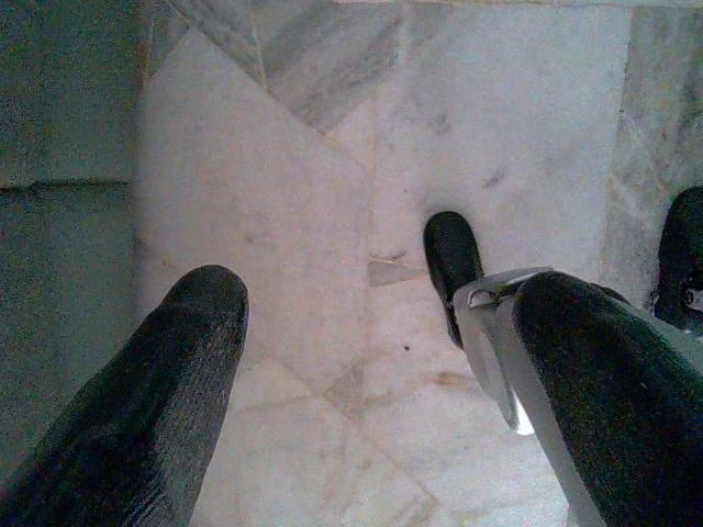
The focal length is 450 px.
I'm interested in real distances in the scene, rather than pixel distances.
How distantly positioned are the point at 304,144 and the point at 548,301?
582mm

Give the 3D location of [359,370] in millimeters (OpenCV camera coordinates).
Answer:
(8, 164, 689)

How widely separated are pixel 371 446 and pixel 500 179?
1.486 ft

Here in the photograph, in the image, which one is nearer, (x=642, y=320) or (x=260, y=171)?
(x=642, y=320)

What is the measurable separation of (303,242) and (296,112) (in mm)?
184

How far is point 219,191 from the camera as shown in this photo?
2.179ft

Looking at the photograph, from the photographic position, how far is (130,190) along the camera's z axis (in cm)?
64.1

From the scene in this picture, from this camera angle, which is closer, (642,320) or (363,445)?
(642,320)

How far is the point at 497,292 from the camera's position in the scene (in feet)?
1.192

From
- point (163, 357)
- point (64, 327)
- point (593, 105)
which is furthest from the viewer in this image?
point (593, 105)

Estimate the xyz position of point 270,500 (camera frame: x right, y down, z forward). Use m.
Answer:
(-0.142, 0.400, 0.757)

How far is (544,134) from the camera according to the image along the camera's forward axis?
23.68 inches

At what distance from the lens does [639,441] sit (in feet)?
0.202

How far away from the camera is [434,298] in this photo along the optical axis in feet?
2.153

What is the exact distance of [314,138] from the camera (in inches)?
24.90

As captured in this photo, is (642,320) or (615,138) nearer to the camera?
(642,320)

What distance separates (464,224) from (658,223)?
0.264 meters

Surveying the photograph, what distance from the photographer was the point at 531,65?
1.925 ft

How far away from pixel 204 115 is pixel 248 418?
47.7 centimetres

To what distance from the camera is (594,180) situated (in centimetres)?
60.7

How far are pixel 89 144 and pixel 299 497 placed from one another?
61.9 centimetres

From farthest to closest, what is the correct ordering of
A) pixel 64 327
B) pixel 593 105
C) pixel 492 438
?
pixel 492 438 > pixel 593 105 > pixel 64 327

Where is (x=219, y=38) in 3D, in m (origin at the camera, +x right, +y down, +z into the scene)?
(-0.190, -0.317, 0.628)
